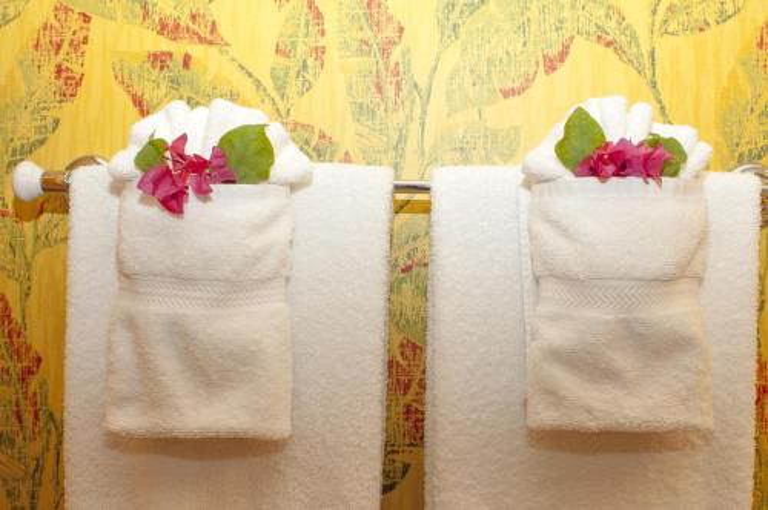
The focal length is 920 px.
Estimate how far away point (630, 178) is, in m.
0.934
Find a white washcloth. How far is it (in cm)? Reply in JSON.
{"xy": [618, 307], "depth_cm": 92.5}
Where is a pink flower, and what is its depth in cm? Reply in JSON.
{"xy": [185, 175], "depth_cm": 94.0}
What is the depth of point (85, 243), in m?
1.021
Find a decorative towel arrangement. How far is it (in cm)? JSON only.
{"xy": [201, 278], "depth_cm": 93.7}
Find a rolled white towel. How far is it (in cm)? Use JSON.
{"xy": [209, 137], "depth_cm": 96.1}
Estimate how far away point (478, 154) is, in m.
1.140
